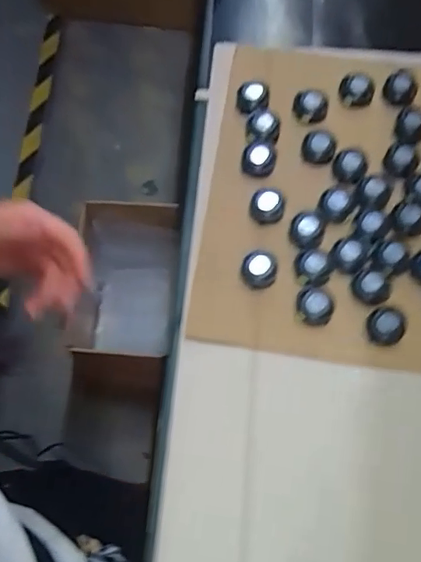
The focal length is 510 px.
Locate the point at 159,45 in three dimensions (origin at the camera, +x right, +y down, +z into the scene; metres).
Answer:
(-0.137, -0.612, 1.499)

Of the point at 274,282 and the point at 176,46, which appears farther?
the point at 176,46

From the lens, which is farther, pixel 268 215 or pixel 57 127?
pixel 57 127

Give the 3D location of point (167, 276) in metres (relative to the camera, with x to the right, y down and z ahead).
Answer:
(-0.084, -0.002, 1.013)

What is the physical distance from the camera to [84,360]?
834 millimetres

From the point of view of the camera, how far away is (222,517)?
0.403m

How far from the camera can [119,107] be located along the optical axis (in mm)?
1462

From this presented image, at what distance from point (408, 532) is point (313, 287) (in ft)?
0.667

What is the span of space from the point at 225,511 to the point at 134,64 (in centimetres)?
133.4

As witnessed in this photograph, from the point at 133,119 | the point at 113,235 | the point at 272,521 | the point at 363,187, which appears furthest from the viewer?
the point at 133,119

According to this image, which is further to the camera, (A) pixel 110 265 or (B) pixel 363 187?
(A) pixel 110 265

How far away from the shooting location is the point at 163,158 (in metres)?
1.374

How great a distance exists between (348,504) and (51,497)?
0.270 m

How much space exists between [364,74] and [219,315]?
26.6 cm

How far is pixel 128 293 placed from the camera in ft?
3.366

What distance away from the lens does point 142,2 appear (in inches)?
76.86

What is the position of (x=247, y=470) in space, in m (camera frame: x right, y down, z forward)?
(0.032, 0.160, 0.408)

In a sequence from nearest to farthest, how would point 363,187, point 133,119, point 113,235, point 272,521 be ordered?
1. point 272,521
2. point 363,187
3. point 113,235
4. point 133,119

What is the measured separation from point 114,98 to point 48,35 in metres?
0.302

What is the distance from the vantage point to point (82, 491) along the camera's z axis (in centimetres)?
49.4

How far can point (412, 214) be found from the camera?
441 millimetres

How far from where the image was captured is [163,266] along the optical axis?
101.0cm

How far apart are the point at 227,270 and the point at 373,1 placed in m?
0.343
